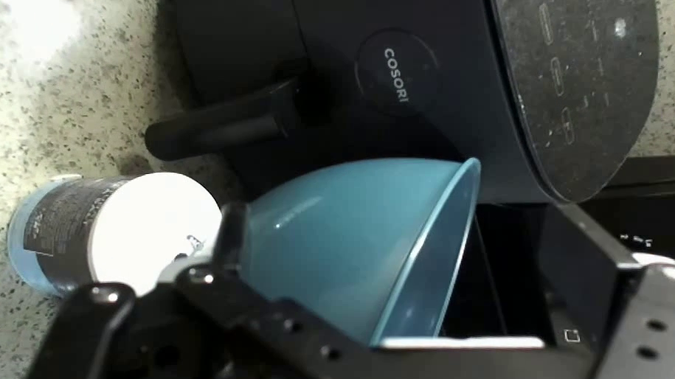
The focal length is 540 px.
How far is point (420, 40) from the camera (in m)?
0.31
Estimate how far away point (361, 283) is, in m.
0.19
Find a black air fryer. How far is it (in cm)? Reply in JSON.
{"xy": [414, 31], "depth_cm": 31.4}
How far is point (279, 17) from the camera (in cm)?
37.4
